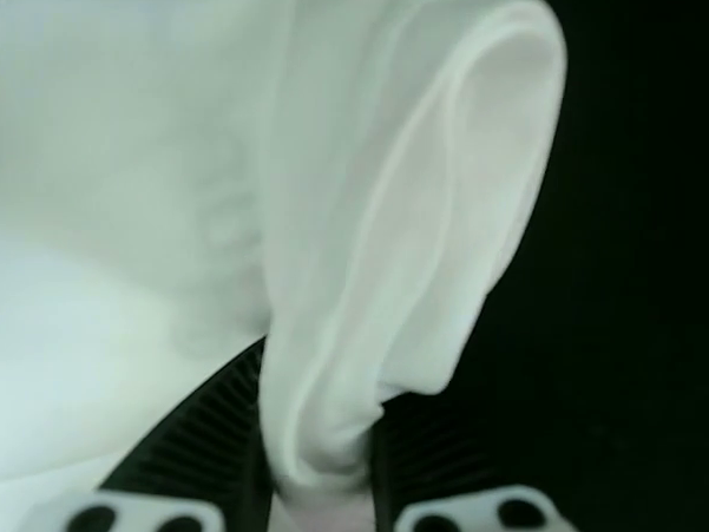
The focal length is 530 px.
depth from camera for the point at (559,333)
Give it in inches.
5.2 inches
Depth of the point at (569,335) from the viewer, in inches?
5.3 inches
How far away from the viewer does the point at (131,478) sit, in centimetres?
10.2 centimetres
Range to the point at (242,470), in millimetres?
107 millimetres
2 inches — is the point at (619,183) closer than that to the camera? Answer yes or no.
No
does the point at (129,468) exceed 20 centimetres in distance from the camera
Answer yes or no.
No
